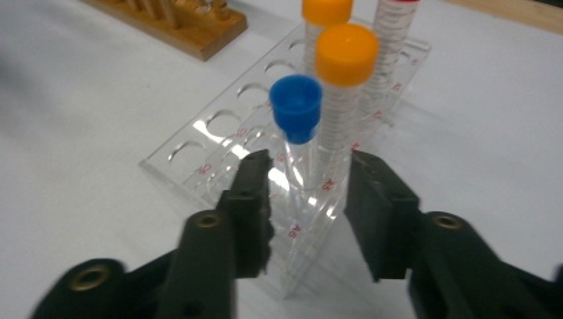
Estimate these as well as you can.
Determine whether the point at (84, 24) is located at a distance greater than 0.5 metres from the camera. nope
Distance from camera: which is greater, the point at (145, 251) or the point at (24, 128)? point at (24, 128)
From the camera, how far is the point at (166, 234) (metres)? Number only. 0.18
the camera and the point at (150, 229) more than 0.08 metres apart? yep
I need the actual distance from the point at (24, 128) to the point at (166, 234), not the on-screen one. In metres, please. Number only. 0.17
Distance of the point at (242, 217) from the lens (metres)? Number only. 0.07
Compute the depth of the point at (519, 204) in camera coordinates. In metres, please. Number only. 0.19
